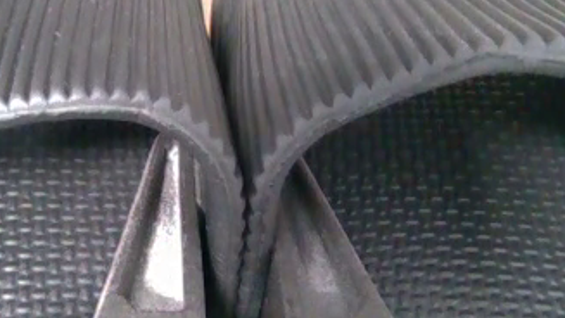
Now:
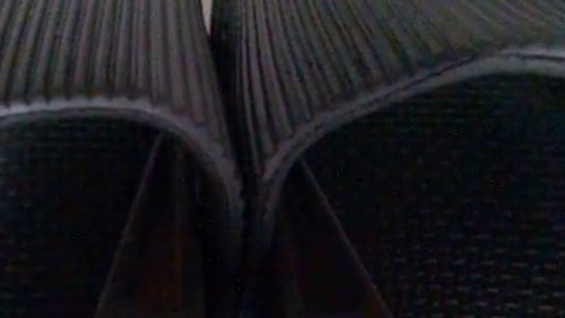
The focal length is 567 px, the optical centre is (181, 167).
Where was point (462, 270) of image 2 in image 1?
moved
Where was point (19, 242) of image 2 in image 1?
moved
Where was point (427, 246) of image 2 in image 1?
moved
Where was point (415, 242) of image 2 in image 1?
moved
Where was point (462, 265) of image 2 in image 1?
moved
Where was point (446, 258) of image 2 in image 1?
moved
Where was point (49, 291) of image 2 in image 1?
moved
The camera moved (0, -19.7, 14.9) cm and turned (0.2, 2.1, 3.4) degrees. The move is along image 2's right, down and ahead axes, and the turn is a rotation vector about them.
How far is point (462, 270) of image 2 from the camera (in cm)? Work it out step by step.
Same point in image 1: it moved, so can't triangulate
Depth ~ 11.6 cm
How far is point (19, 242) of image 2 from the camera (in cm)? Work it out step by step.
Same point in image 1: it moved, so can't triangulate
Depth ~ 11.8 cm
